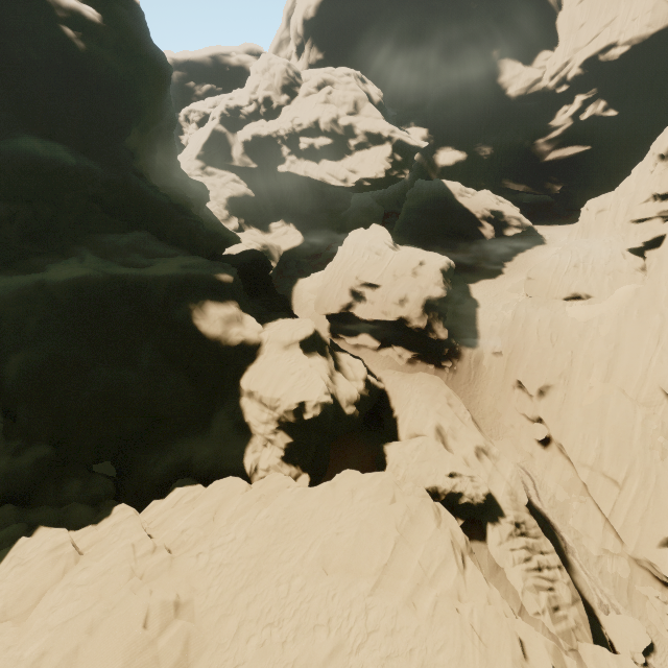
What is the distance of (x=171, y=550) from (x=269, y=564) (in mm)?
4168

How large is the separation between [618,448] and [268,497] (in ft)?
79.6

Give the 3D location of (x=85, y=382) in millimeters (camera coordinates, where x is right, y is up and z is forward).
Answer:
(-14068, -2743, 18875)

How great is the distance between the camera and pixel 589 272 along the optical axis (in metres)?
34.8

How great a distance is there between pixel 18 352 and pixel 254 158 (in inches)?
1951

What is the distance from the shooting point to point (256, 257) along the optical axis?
111 feet

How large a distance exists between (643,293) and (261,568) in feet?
123

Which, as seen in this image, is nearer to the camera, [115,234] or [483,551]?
[483,551]

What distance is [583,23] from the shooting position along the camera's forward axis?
203 ft

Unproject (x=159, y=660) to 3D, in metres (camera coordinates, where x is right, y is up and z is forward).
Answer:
(-5.50, -10.25, 10.50)

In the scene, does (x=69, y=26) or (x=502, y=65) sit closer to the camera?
(x=69, y=26)

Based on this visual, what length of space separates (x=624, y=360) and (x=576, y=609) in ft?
58.3

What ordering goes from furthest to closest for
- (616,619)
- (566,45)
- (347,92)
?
(566,45)
(347,92)
(616,619)

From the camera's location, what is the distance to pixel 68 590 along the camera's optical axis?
11250 mm

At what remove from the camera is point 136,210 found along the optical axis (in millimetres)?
29359

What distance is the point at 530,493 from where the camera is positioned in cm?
2584

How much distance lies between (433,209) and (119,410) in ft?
174

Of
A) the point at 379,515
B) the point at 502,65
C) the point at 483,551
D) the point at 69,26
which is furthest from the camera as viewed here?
the point at 502,65

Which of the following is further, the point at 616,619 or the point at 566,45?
the point at 566,45

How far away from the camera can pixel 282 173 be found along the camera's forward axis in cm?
5488

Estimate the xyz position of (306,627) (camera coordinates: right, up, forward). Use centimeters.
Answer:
(-95, -1010, 1148)

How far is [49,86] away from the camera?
82.5ft

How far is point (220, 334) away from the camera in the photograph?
74.0 feet
